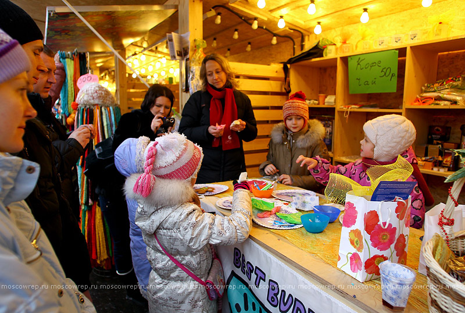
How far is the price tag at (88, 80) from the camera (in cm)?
267.2
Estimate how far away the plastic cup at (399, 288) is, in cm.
76.4
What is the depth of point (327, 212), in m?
1.436
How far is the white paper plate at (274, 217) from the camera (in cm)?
145.3
